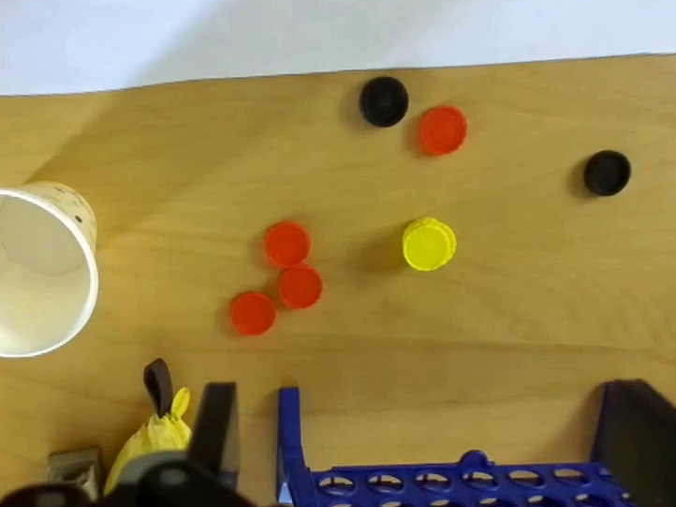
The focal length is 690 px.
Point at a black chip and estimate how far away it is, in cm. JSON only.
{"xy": [385, 103], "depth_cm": 44.2}
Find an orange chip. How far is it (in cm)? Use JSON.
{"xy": [251, 314], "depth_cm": 48.6}
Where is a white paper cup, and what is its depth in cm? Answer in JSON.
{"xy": [7, 273], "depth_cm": 44.2}
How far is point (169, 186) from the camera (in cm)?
45.1
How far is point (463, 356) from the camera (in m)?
0.522
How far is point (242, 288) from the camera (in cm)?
48.3
